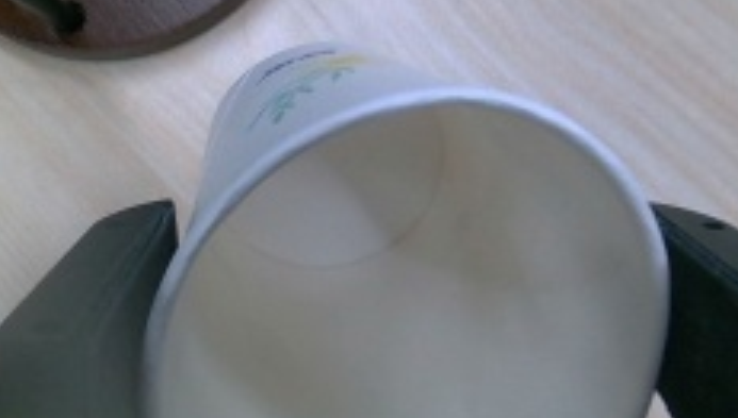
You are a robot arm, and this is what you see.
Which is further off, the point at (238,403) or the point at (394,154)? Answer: point at (394,154)
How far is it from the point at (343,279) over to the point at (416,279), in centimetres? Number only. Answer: 2.0
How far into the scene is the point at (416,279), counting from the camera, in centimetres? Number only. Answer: 14.9
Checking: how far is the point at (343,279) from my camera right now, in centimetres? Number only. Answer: 16.1
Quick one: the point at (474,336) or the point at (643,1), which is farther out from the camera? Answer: point at (643,1)
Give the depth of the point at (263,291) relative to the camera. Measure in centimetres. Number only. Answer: 14.7
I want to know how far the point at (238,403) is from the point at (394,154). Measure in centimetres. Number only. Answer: 7.9
